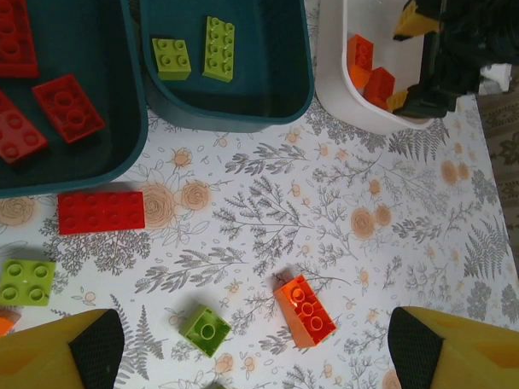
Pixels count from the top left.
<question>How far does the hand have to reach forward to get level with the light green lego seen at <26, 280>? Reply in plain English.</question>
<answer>Approximately 11.6 centimetres.</answer>
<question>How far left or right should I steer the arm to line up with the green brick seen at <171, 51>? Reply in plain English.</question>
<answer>For the green brick seen at <171, 51>: 7.6 centimetres left.</answer>
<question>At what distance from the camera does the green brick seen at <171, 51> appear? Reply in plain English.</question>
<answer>I'd estimate 31.1 centimetres.</answer>
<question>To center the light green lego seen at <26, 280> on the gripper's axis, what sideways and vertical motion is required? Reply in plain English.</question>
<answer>Aligning the claw with the light green lego seen at <26, 280> in the tool frame takes 16.0 centimetres left and 8.0 centimetres down.</answer>
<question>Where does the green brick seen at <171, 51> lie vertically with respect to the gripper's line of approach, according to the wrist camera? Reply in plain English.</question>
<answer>Just 6.3 centimetres up.</answer>
